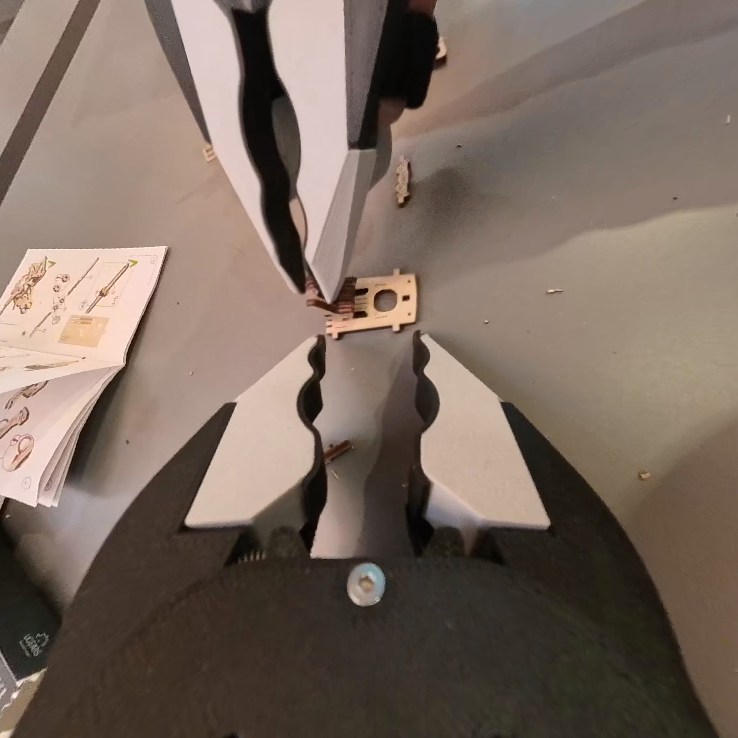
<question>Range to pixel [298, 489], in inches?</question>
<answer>About 2.7 in.</answer>
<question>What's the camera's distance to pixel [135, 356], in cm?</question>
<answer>About 20.6 cm.</answer>
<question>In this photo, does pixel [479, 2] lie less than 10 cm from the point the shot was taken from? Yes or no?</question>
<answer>No.</answer>
